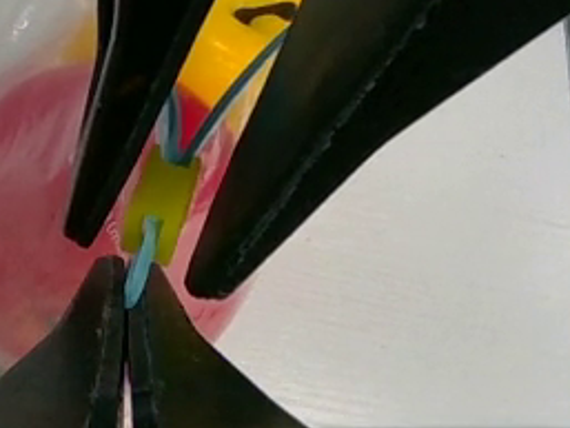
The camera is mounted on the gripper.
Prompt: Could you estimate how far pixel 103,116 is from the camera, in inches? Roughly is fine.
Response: 4 in

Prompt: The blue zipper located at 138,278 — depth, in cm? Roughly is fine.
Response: 13 cm

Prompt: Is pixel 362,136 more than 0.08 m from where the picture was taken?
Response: Yes

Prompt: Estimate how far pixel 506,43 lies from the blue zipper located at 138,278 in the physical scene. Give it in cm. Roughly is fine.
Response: 6 cm

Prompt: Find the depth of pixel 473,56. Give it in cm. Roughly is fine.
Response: 10 cm

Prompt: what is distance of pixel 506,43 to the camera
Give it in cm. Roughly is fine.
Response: 10 cm

